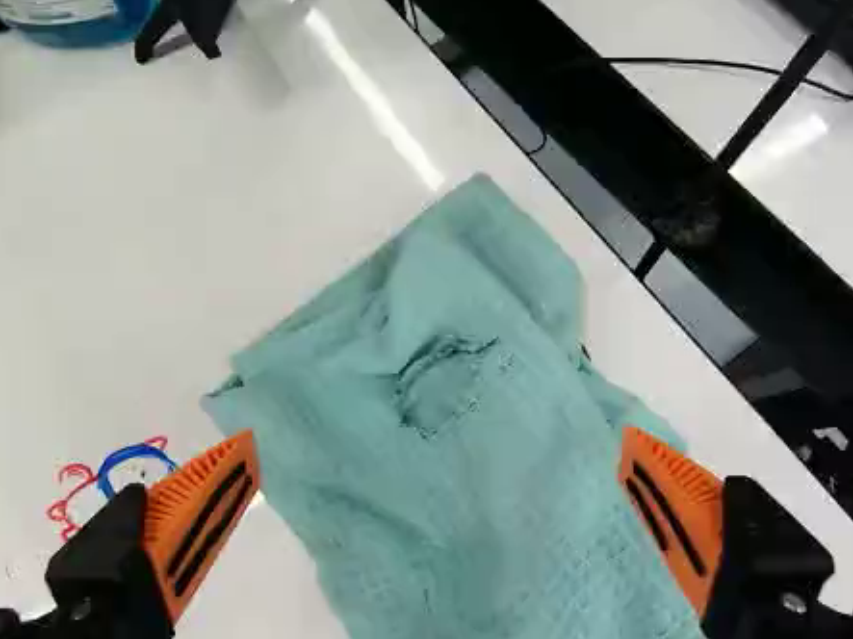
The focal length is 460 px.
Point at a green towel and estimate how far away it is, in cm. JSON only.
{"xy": [480, 572], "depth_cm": 20.7}
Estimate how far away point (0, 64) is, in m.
0.334
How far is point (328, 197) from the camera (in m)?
0.292
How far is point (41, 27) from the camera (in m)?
0.316
